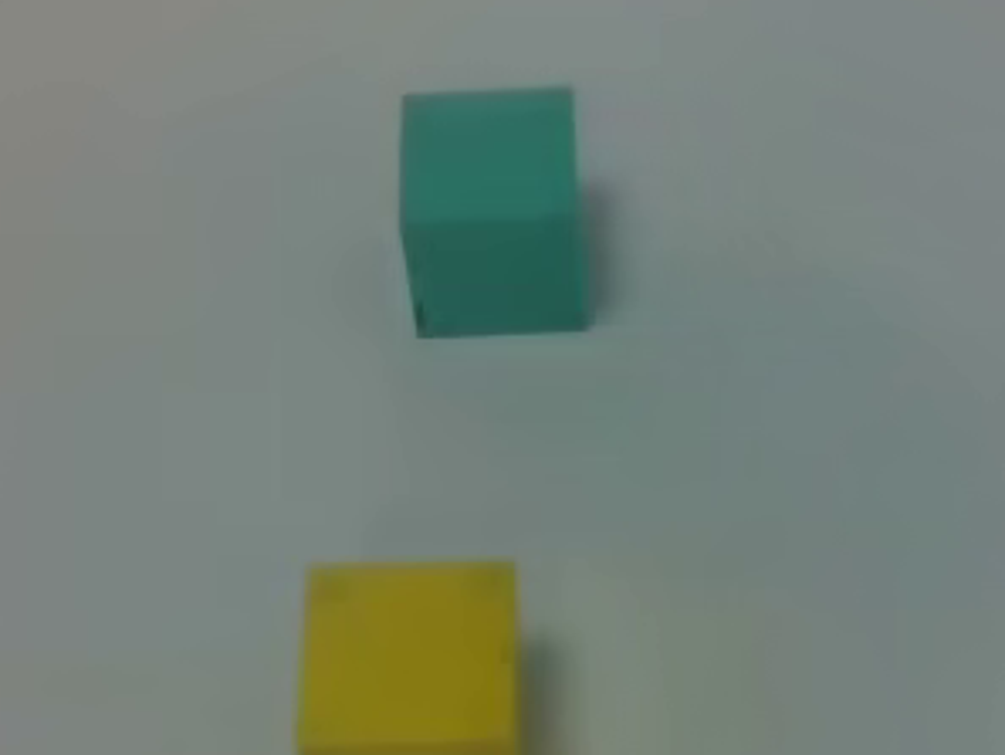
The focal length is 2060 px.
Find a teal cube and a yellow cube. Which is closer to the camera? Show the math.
Teal cube: pixel (495, 248), depth ≈ 44.0 cm
Yellow cube: pixel (411, 648), depth ≈ 36.9 cm
Comparison: 36.9 < 44.0
Closer to the camera: yellow cube
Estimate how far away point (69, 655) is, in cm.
41.8
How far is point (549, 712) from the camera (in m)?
0.409
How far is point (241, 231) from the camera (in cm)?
49.2
